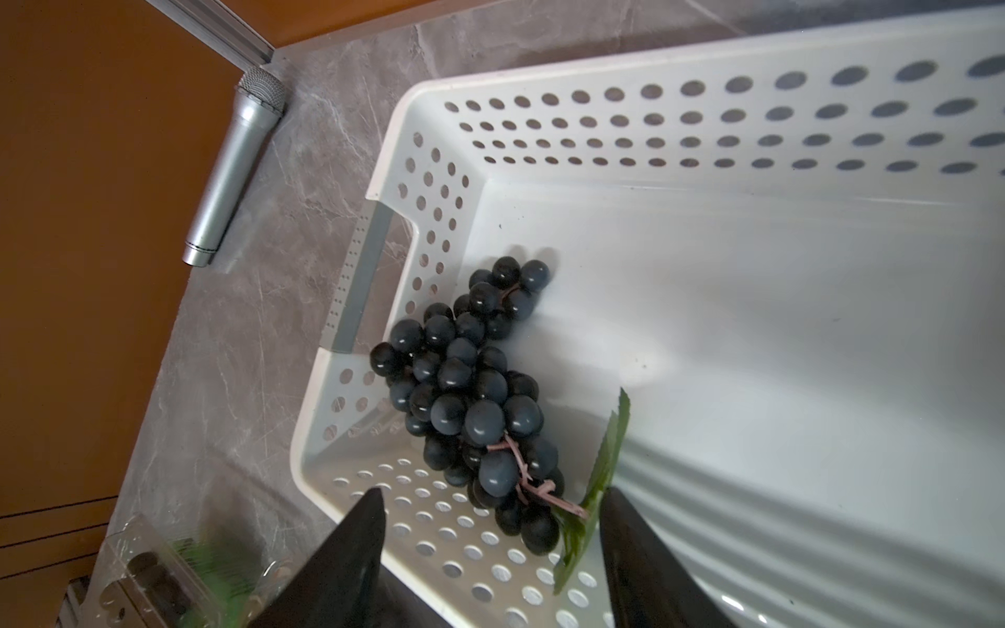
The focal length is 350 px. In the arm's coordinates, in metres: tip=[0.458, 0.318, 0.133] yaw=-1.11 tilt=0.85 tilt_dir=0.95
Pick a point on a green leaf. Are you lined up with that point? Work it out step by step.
Green leaf: pixel (577, 530)
Where the gripper would land if lowered vertically: (593, 458)
Offset right in the picture ≈ 0.003 m
Offset up in the picture ≈ -0.021 m
Picture right, in the arm's axes = (cos(yaw), sin(yaw)) = (cos(-1.11), sin(-1.11)) = (0.445, -0.896)
Picture up, in the arm's axes = (-sin(yaw), cos(yaw)) = (0.896, 0.445)
Move = offset right × picture right + offset up × picture up = 0.003 × (0.445, -0.896) + (-0.021) × (0.896, 0.445) = (-0.017, -0.012) m
Target = tip + move = (0.458, 0.318) + (-0.017, -0.012) = (0.441, 0.306) m
Distance to move = √((-0.017)² + (-0.012)²) = 0.021 m
Lined up (within 0.02 m)? 0.021 ≥ 0.02, so no
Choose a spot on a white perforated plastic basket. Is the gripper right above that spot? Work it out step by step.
White perforated plastic basket: pixel (751, 194)
Where the gripper would land if lowered vertically: (593, 458)
Offset right in the picture ≈ 0.089 m
Offset up in the picture ≈ 0.123 m
Picture right, in the arm's axes = (cos(yaw), sin(yaw)) = (cos(-1.11), sin(-1.11)) = (0.445, -0.896)
Picture up, in the arm's axes = (-sin(yaw), cos(yaw)) = (0.896, 0.445)
Move = offset right × picture right + offset up × picture up = 0.089 × (0.445, -0.896) + 0.123 × (0.896, 0.445) = (0.150, -0.025) m
Target = tip + move = (0.458, 0.318) + (0.150, -0.025) = (0.608, 0.293) m
Distance to move = √(0.150² + (-0.025)²) = 0.152 m
Lined up (within 0.02 m)? 0.152 ≥ 0.02, so no
